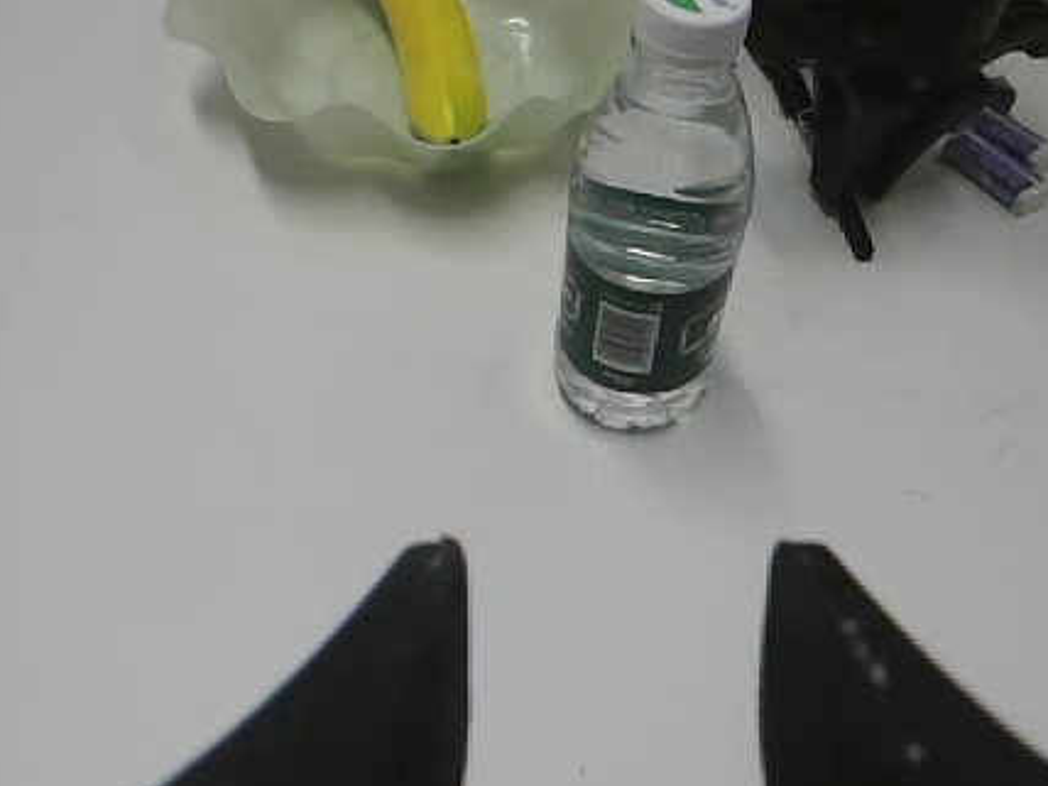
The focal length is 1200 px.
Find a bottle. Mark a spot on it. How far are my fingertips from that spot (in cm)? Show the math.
Where the fingertips would meet: pixel (615, 661), depth ≈ 12.0 cm
Bottle: pixel (662, 179), depth ≈ 35.8 cm
Ahead = object depth - fingertip depth = 35.8 - 12.0 = 23.8 cm
Right of the fingertips ≈ 1.9 cm
Down from the fingertips ≈ -7.3 cm
Straight-line distance = √(ahead² + right² + down²) = √(23.8² + 1.9² + (-7.3)²) = 25.0 cm
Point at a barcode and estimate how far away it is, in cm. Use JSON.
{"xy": [628, 336], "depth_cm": 39.9}
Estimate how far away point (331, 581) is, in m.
0.39
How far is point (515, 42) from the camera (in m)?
0.60
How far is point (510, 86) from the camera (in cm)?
57.4
